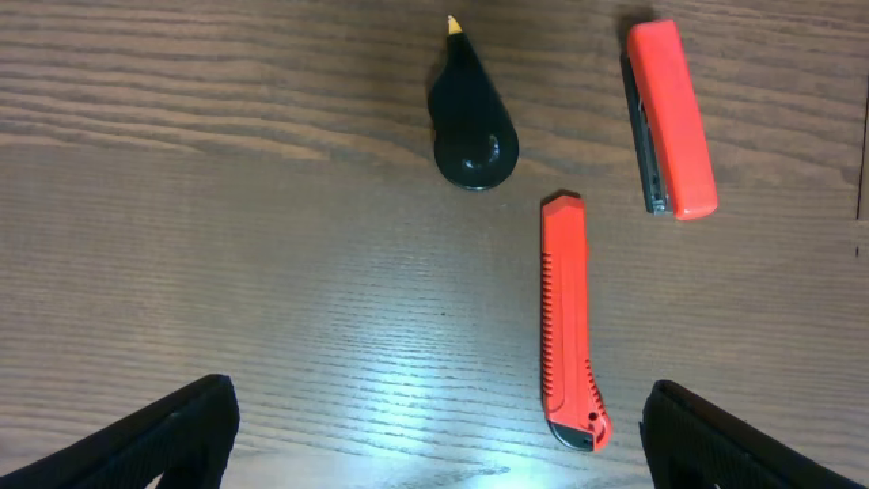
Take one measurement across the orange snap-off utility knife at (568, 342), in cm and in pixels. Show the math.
Actual size ≈ 14.4 cm
Endpoints: (551, 202), (582, 448)
Size in the image = √((582 − 551)² + (448 − 202)²) = 248 px
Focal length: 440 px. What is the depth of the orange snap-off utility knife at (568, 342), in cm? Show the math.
Distance = focal length × actual size ÷ size in the image = 440 × 14.4 ÷ 248 = 25.5 cm
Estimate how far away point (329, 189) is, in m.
0.263
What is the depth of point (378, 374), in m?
0.270
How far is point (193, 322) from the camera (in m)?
0.271
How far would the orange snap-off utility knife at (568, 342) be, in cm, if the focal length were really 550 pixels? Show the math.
Distance = focal length × actual size ÷ size in the image = 550 × 14.4 ÷ 248 = 31.9 cm
